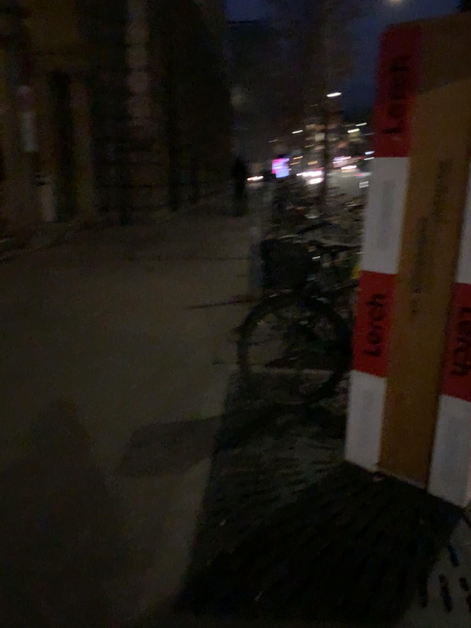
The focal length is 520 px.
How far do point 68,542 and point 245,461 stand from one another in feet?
3.09

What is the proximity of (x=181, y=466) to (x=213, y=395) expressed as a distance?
31.9 inches

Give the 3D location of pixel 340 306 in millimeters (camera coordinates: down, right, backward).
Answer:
(-3, 669, -3264)

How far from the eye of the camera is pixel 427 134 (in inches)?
84.2

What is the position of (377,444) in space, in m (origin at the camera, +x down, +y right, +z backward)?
(0.67, 0.70, -2.55)

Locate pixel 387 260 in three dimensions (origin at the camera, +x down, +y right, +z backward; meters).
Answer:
(-0.21, 0.69, -2.35)

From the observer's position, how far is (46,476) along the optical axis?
2422 mm

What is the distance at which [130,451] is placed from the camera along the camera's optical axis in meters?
2.65

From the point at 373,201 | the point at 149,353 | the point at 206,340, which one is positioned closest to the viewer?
the point at 373,201

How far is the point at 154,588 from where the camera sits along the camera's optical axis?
182cm

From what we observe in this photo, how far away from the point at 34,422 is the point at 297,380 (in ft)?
5.32

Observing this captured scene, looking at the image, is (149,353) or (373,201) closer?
(373,201)

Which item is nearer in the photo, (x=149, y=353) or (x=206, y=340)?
(x=149, y=353)

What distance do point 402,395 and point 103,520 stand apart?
56.4 inches

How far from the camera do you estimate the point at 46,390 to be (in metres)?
3.30

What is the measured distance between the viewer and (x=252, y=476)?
8.26 feet

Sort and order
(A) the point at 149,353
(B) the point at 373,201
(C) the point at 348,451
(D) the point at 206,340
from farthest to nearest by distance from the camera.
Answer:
(D) the point at 206,340 > (A) the point at 149,353 > (C) the point at 348,451 > (B) the point at 373,201

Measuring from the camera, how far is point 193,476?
2492mm

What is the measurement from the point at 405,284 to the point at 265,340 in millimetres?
2025

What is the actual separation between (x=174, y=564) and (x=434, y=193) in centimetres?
180

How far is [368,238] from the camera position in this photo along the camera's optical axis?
7.82 feet

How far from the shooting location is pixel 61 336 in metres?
4.27
